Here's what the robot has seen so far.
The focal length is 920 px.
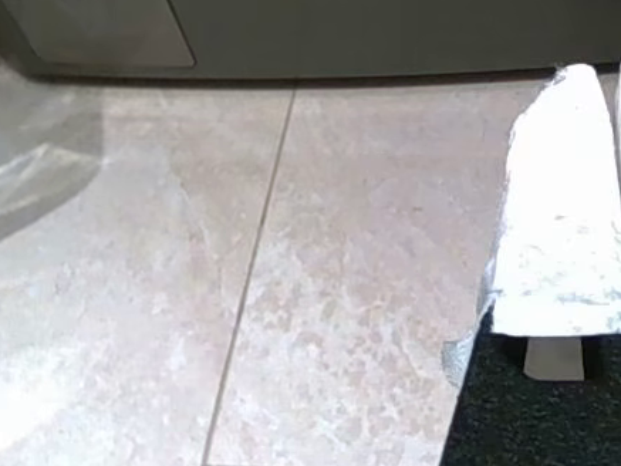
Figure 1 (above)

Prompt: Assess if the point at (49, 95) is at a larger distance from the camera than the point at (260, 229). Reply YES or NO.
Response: YES

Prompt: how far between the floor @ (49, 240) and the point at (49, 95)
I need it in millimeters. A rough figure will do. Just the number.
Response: 178

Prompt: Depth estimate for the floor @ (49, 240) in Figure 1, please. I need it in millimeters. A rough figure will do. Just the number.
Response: 915

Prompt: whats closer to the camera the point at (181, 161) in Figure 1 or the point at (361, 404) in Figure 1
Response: point at (361, 404) in Figure 1

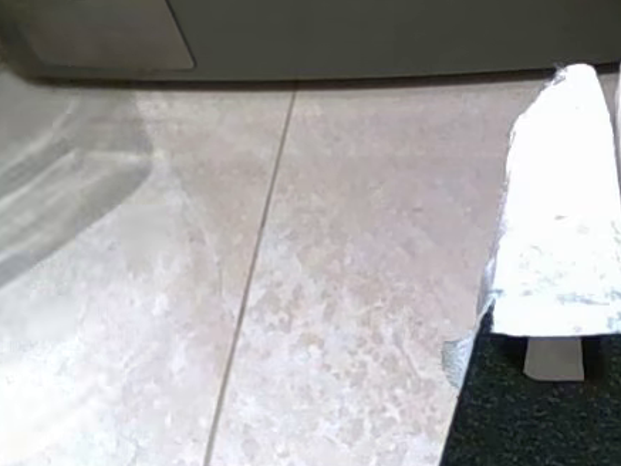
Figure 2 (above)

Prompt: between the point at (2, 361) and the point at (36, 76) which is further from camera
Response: point at (36, 76)

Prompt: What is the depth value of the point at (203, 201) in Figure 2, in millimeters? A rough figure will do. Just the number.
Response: 905

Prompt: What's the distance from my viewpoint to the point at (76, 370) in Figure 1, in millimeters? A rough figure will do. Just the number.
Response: 838

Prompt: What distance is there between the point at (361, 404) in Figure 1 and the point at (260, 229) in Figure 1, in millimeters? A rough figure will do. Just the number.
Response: 197

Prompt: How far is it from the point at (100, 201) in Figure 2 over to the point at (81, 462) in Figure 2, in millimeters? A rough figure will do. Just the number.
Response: 247

